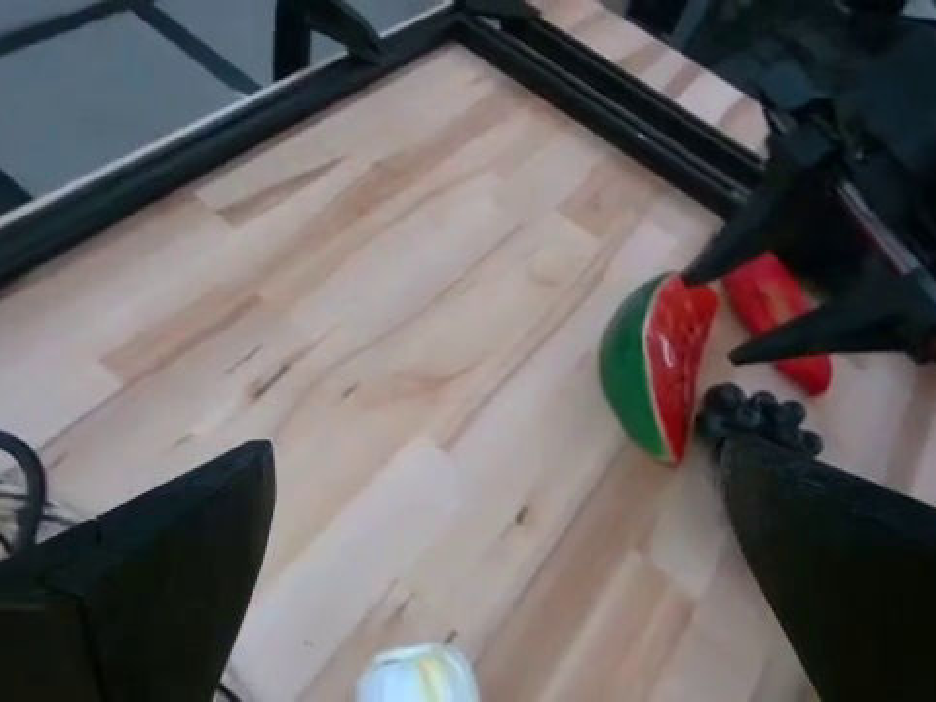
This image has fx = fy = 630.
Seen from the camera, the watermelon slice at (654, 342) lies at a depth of 38.2 cm.
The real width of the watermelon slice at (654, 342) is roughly 6.3 cm.
